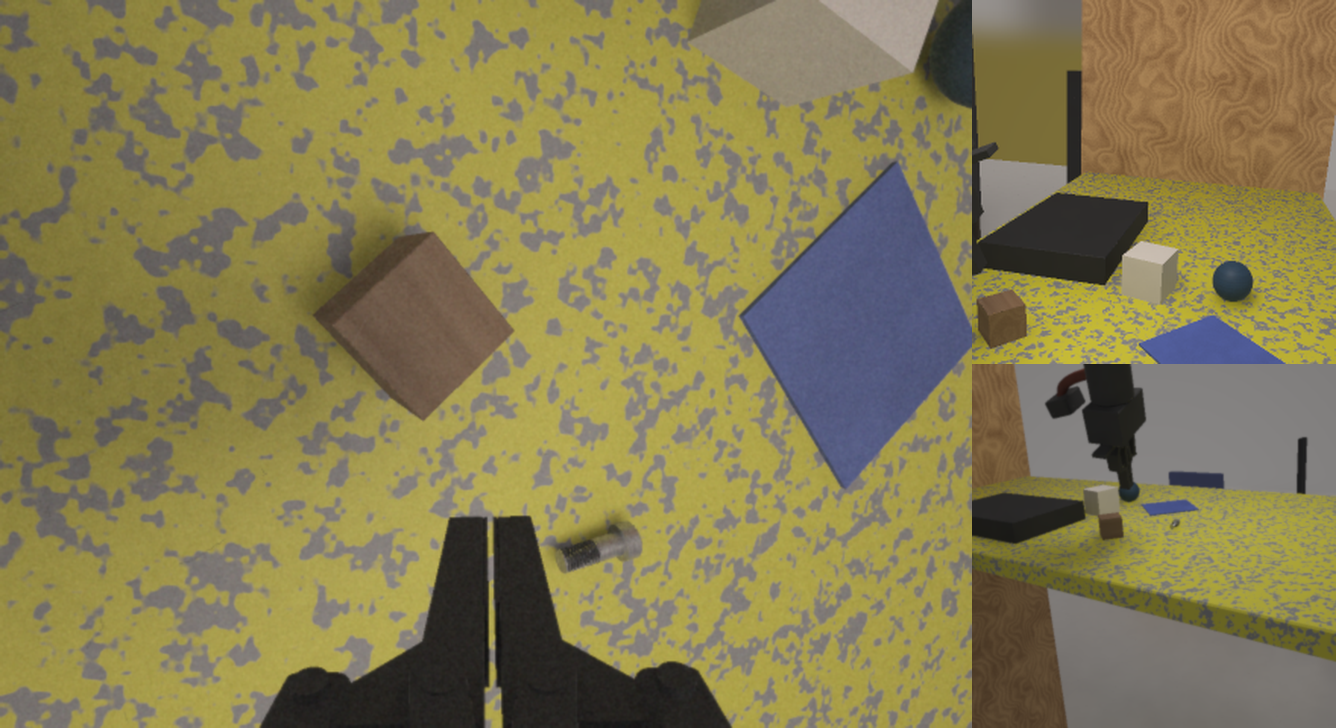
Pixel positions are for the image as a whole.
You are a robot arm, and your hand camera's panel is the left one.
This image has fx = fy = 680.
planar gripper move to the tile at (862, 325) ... 14 centimeters right; 1 centimeter up
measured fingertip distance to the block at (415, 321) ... 6 centimeters
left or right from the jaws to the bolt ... right
